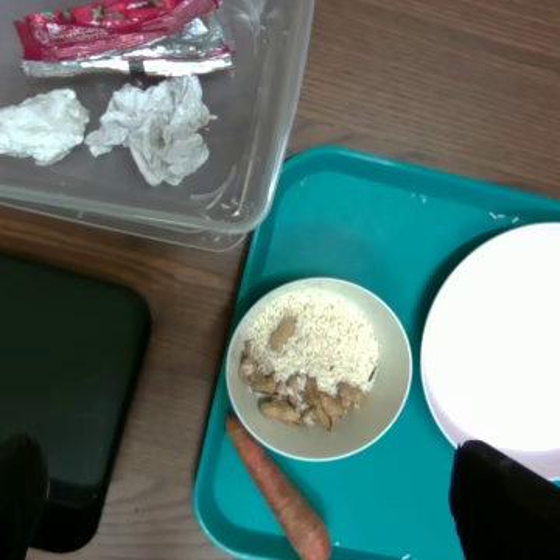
On which side of the red-and-silver wrapper at (157,38), right or left as the camera sees it, should a brace go so it doesn't tip when the gripper pushes it sideways? left
From the camera's view, is it false that the red-and-silver wrapper at (157,38) is to the left of the gripper? no
